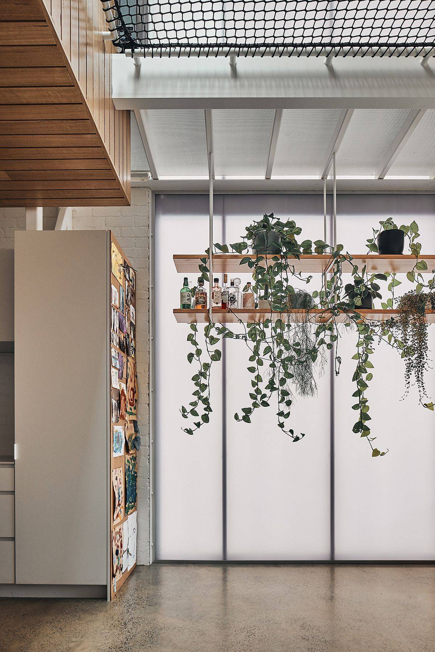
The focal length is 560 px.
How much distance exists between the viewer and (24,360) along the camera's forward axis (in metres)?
3.45

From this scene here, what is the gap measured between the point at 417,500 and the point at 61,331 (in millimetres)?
2872

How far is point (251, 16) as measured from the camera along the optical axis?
2475 millimetres

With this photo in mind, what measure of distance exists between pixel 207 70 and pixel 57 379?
1955mm

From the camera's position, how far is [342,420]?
4.30 m

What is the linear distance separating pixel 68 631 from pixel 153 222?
2.83 m

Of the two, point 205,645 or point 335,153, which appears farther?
point 335,153

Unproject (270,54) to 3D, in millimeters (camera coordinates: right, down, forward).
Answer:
(243, -1245, 2580)

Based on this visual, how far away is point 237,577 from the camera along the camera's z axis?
3.84 metres

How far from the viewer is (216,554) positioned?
4.20 meters

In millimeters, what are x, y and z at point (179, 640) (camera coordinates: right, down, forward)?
(-195, 1601, 2865)

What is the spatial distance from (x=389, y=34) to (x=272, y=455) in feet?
9.63

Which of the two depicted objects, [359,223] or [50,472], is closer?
[50,472]

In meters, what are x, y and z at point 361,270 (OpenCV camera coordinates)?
(0.95, -0.36, 3.69)

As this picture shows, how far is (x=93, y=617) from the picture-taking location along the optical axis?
10.3 feet

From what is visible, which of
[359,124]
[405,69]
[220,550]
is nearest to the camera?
[405,69]

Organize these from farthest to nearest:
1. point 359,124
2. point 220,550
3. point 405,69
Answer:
point 220,550 → point 359,124 → point 405,69

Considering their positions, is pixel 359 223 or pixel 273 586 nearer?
pixel 273 586

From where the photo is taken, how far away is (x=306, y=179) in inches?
161

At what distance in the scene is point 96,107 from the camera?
2266 millimetres

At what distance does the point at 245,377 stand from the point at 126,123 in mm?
2092

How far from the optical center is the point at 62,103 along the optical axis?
2064 millimetres

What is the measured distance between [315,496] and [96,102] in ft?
10.4
